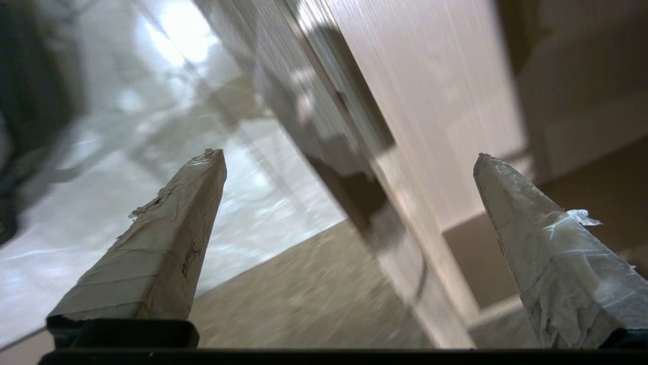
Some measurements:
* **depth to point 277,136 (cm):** 58.6
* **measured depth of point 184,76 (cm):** 51.3
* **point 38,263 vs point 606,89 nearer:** point 606,89
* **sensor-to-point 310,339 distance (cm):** 54.7
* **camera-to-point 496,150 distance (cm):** 36.5
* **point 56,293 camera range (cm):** 69.9
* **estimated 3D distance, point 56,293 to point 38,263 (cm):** 8.8
